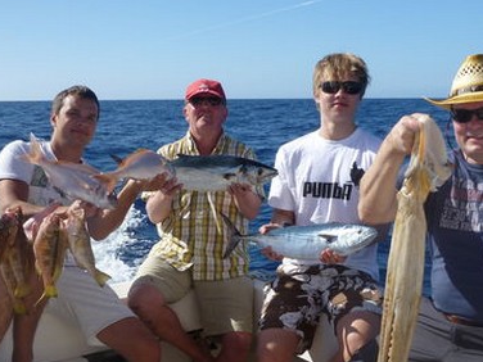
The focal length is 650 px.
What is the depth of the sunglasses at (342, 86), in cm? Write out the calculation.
Edge pixels: (319, 87), (365, 88)
Actual span ≈ 16.1 cm
Apparent span = √((365 − 319)² + (88 − 87)²) = 46 px
Depth = focal length × actual span ÷ apparent span = 650 × 16.1 ÷ 46 = 227.5 cm
